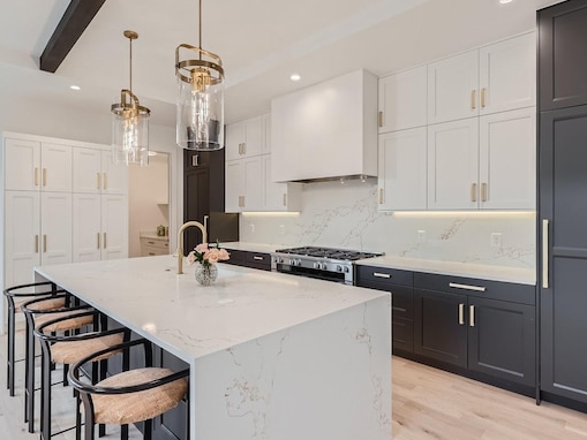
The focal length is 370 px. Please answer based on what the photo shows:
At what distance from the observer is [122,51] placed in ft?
11.0

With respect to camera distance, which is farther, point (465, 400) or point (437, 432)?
point (465, 400)

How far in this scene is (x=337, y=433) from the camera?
1.73 metres

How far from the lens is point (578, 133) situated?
237 cm

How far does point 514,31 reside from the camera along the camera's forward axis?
9.05ft

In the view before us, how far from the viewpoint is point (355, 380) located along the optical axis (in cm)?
182

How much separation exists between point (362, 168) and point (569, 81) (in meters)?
1.60

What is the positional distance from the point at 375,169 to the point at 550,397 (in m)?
2.24

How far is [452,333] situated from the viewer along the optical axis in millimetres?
2926

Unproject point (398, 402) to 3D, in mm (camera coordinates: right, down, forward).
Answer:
(718, 1255, 2537)

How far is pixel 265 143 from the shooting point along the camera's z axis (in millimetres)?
4807

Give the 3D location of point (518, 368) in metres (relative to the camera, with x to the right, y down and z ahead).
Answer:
(1.58, 1.04, 2.62)

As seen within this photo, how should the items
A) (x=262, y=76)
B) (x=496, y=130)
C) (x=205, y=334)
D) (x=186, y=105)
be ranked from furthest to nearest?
(x=262, y=76), (x=496, y=130), (x=186, y=105), (x=205, y=334)

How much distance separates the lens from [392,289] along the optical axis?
10.7 feet

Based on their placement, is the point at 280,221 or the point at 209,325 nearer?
the point at 209,325

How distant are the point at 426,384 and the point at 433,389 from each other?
0.09m

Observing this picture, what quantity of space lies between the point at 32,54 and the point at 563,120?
14.4 ft

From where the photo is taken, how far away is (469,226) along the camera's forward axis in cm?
333

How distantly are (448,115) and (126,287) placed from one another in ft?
9.32

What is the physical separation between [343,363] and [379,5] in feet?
7.82

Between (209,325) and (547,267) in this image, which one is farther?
(547,267)

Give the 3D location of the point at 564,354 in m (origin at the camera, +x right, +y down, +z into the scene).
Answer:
(1.76, 0.87, 2.43)

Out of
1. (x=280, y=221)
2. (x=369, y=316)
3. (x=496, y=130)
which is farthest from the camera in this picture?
(x=280, y=221)
